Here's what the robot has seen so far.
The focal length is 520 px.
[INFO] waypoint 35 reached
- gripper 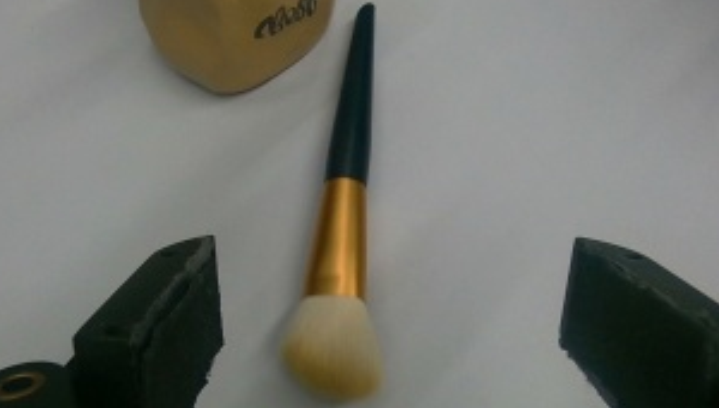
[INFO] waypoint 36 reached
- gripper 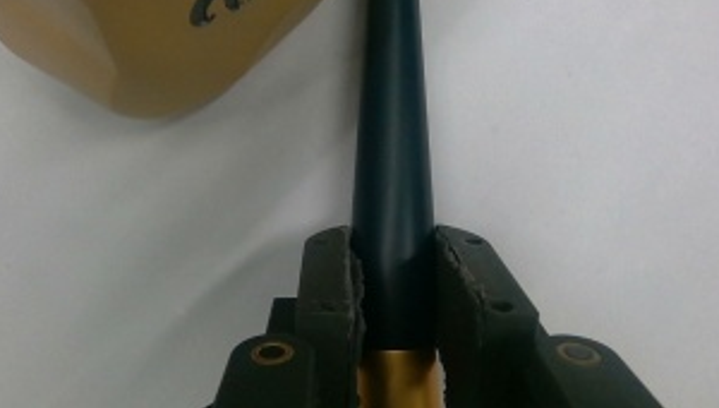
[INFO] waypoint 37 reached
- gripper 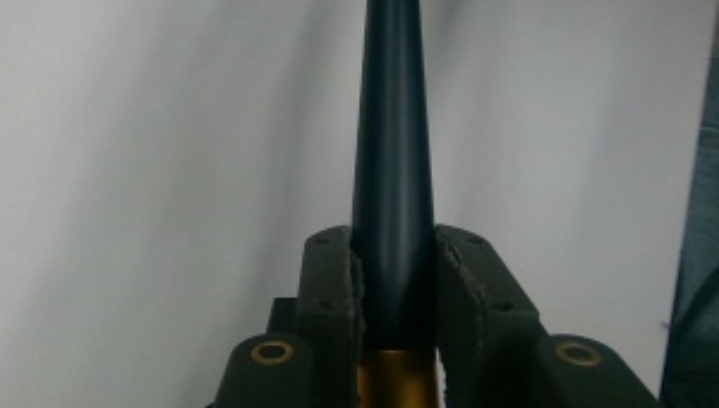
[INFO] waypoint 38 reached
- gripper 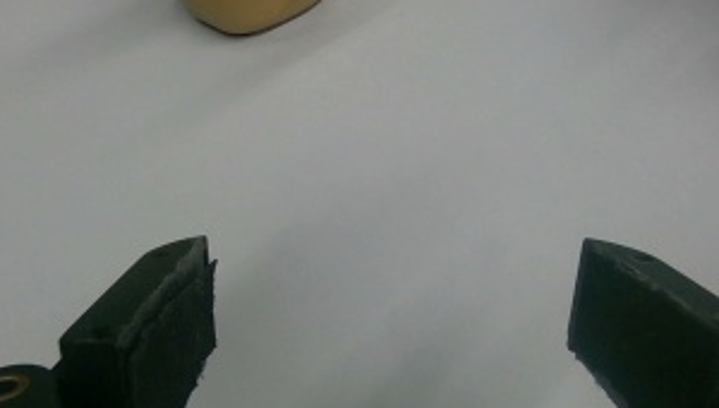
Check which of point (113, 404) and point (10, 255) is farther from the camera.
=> point (10, 255)
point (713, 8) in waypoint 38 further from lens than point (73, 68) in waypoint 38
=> yes
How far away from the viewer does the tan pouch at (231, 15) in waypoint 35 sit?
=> 193 mm
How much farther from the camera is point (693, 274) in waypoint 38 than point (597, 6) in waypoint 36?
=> 73 mm
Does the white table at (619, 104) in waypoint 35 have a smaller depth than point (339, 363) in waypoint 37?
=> no
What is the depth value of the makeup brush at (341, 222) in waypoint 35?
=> 186 mm
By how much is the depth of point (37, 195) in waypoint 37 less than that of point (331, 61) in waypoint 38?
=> 81 mm
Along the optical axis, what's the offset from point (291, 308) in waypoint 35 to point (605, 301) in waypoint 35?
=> -100 mm
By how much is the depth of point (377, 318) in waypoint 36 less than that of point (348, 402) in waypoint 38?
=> 81 mm
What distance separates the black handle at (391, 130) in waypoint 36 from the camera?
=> 90 mm
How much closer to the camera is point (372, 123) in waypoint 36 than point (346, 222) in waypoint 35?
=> 95 mm
